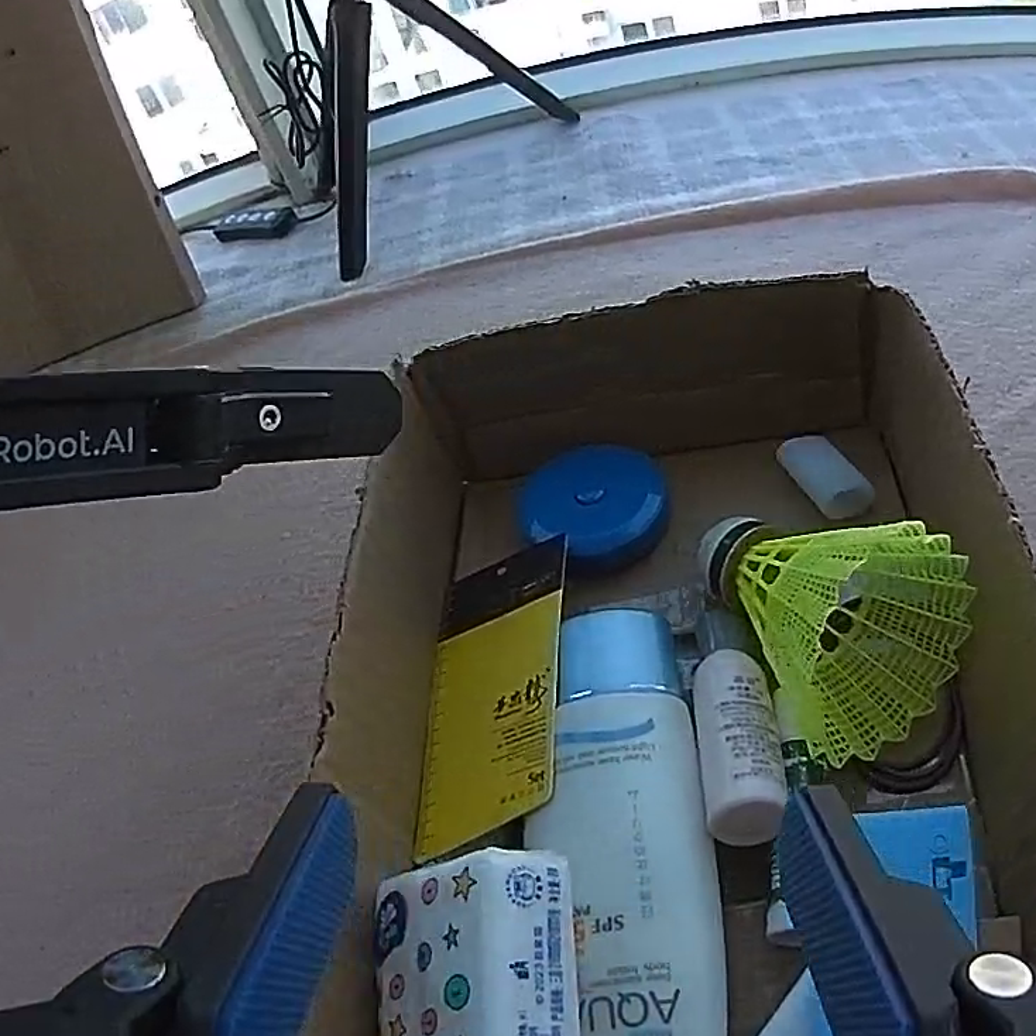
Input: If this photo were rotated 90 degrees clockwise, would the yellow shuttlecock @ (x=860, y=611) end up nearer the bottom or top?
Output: Bottom.
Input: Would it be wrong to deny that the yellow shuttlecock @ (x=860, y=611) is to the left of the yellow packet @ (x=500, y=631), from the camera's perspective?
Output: No.
